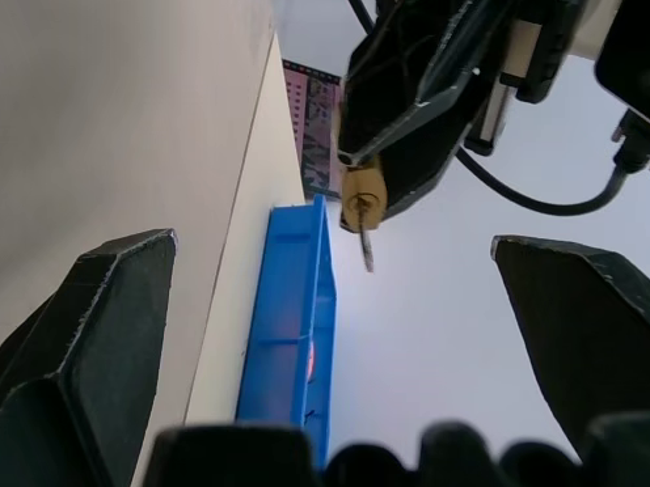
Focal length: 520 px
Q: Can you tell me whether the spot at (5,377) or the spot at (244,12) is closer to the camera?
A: spot at (5,377)
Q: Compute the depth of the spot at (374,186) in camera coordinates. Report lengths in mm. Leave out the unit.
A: 113
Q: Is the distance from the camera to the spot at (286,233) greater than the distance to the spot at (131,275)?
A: Yes
